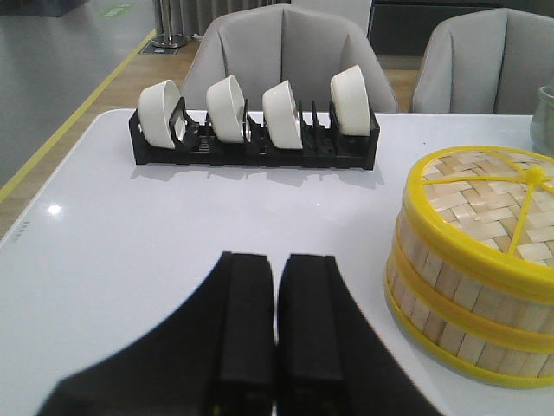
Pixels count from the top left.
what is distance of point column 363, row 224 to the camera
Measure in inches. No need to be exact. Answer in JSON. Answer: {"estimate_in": 24}
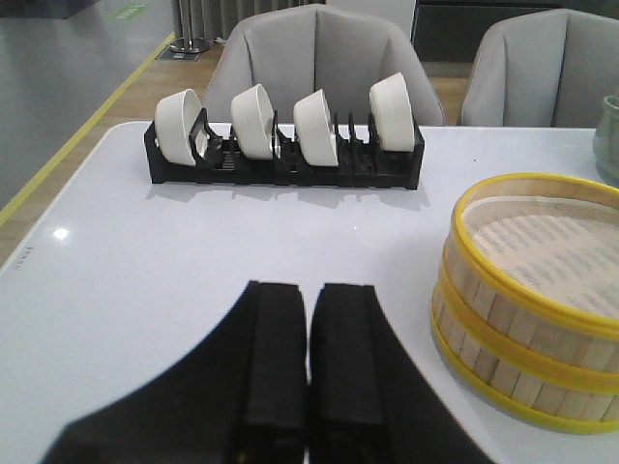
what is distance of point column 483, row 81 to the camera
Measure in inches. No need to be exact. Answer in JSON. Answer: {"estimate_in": 39}
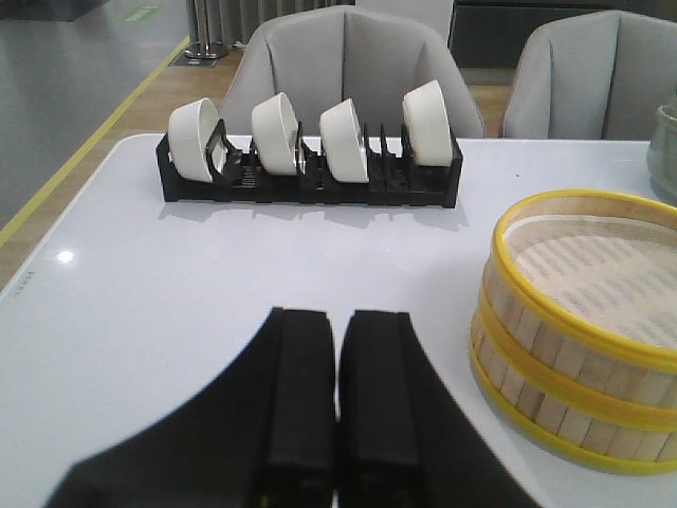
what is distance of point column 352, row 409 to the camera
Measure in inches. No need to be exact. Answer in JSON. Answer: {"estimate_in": 3}
